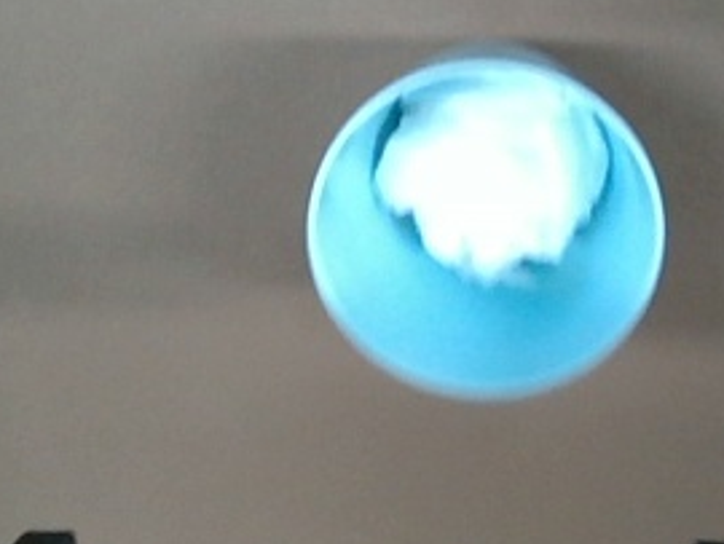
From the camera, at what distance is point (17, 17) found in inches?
11.81

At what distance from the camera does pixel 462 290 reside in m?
0.28

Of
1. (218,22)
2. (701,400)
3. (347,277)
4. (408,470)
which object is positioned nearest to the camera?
(347,277)

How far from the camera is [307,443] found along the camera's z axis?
1.130 ft

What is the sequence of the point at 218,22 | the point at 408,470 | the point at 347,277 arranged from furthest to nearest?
1. the point at 408,470
2. the point at 218,22
3. the point at 347,277

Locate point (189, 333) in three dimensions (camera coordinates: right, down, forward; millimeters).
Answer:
(-53, 19, 334)

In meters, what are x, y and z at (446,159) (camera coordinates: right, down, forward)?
(0.022, -0.030, 0.270)

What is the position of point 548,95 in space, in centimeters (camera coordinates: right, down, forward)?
(4.7, -4.4, 25.5)

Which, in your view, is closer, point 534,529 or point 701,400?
point 701,400

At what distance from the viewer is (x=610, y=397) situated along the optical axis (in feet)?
1.07

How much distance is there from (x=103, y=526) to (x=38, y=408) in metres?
0.05

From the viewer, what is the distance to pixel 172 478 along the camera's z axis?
0.36 metres

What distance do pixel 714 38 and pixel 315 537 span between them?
0.21 m

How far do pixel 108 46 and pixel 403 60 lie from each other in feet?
0.28

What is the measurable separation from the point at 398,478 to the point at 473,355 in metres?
0.10

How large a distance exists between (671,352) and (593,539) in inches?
2.87

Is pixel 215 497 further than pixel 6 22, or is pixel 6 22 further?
pixel 215 497

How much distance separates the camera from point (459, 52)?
0.927 ft

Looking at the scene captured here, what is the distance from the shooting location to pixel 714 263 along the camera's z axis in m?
0.30

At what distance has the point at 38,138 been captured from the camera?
1.029 feet

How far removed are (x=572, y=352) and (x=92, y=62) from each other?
0.16 m

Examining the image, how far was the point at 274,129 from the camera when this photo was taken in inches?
11.97

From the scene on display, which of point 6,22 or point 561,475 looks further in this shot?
point 561,475
